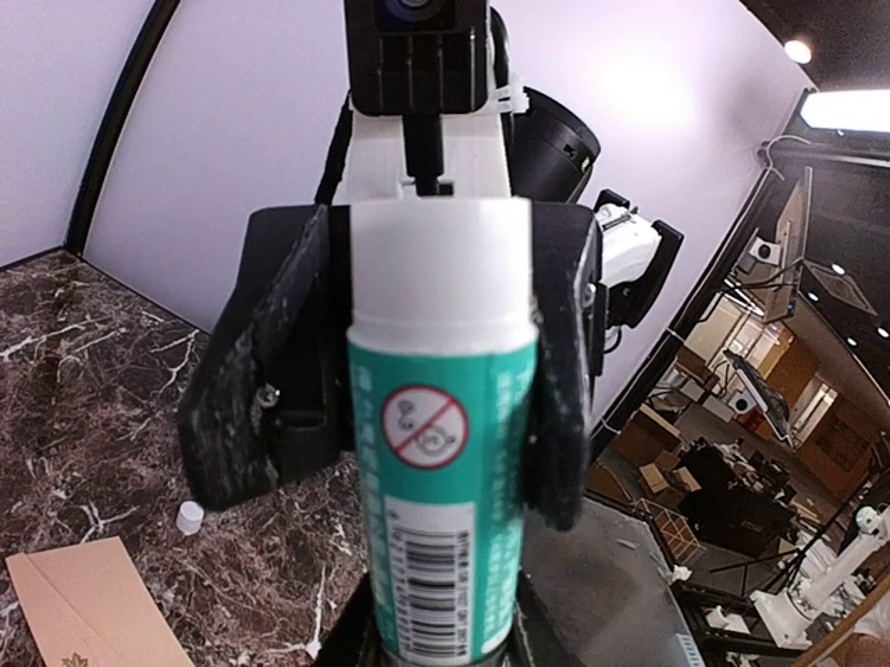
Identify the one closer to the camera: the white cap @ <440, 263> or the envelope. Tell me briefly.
Closer: the white cap
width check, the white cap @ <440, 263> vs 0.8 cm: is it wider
yes
